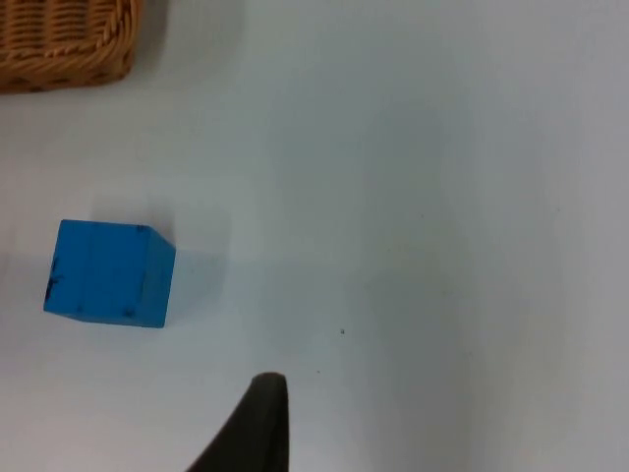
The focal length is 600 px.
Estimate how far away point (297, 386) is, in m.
0.340
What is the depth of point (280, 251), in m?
0.360
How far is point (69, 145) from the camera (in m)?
0.384
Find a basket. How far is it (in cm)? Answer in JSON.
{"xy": [61, 45], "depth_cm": 32.6}
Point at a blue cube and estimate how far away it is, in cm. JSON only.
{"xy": [108, 274], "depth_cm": 31.1}
